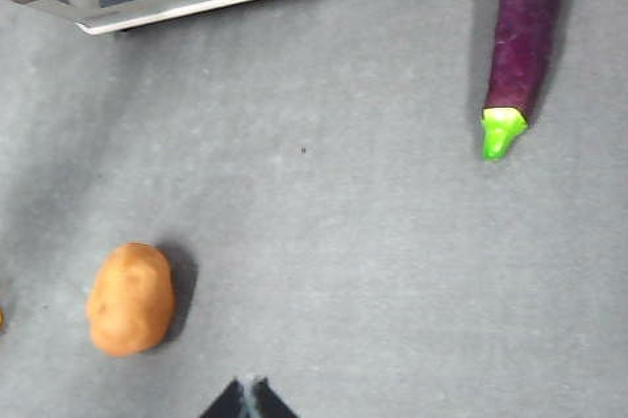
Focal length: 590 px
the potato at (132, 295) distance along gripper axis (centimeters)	29.0
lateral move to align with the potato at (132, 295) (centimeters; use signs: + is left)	8.8
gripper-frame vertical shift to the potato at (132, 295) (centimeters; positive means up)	-9.8
